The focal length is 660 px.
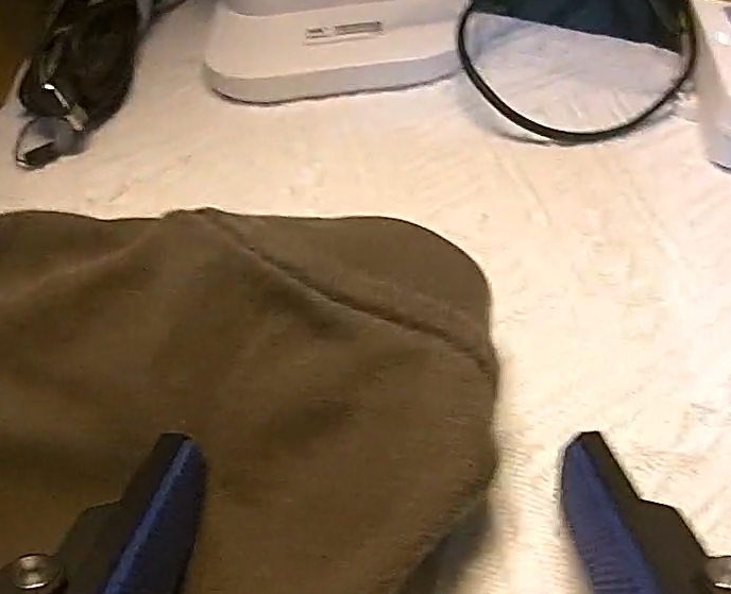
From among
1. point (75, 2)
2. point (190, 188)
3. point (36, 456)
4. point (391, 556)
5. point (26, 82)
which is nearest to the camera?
point (391, 556)

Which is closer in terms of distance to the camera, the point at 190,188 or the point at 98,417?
the point at 98,417

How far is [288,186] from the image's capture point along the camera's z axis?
7.27 inches

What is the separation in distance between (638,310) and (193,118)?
0.509ft

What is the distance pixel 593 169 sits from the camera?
0.175 metres

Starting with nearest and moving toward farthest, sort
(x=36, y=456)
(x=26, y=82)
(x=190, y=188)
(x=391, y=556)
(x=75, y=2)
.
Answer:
(x=391, y=556) < (x=36, y=456) < (x=190, y=188) < (x=26, y=82) < (x=75, y=2)

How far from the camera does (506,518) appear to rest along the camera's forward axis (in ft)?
0.387

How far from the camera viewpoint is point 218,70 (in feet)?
0.704

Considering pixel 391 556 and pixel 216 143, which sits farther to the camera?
pixel 216 143

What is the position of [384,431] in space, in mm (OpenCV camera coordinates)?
(3, 22, 107)

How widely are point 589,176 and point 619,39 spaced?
8.3 cm

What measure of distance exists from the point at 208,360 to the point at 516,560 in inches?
2.73

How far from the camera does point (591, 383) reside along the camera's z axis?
0.439ft

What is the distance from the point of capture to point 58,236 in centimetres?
14.9

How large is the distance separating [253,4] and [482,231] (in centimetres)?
13.6

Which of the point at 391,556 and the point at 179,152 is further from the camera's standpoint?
the point at 179,152

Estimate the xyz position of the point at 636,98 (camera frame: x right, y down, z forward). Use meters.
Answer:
(0.088, -0.064, 0.193)

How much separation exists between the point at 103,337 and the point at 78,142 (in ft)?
0.371

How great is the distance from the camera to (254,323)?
0.123 m

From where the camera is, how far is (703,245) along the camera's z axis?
0.152 m

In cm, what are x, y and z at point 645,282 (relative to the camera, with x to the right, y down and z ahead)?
(6.8, -0.3, 14.9)

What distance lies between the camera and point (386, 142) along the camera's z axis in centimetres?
19.3

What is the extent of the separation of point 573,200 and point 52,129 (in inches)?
7.00
